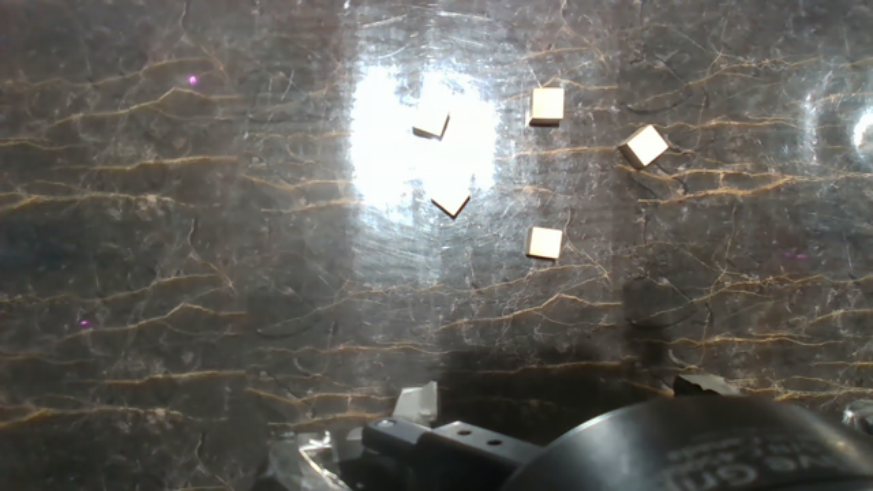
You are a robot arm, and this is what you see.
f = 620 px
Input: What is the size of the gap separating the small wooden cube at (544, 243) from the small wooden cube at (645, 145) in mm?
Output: about 66 mm
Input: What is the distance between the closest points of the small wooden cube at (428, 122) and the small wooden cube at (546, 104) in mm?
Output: about 54 mm
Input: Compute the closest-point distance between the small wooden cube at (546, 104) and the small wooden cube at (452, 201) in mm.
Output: about 62 mm
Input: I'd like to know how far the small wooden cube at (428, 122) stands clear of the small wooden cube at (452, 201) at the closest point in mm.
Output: about 35 mm
